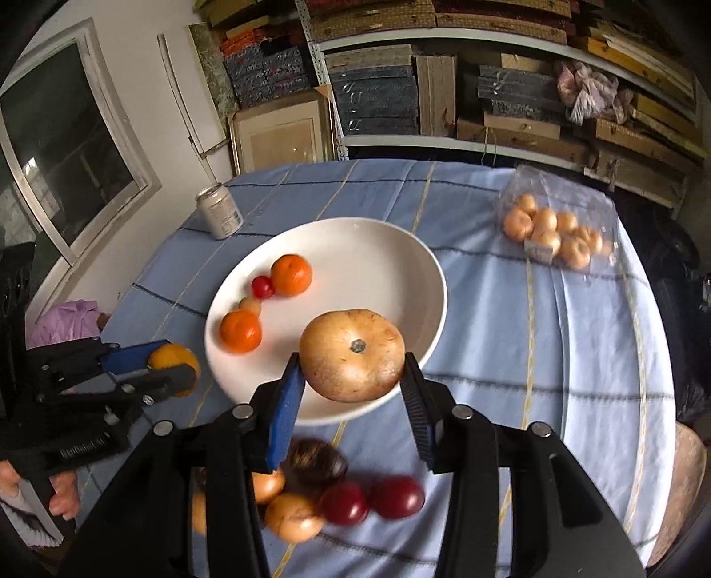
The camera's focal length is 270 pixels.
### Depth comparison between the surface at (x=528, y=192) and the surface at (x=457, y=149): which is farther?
The surface at (x=457, y=149)

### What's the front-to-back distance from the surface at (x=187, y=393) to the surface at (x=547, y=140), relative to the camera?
642 millimetres

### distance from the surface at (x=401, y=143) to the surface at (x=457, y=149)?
263 millimetres

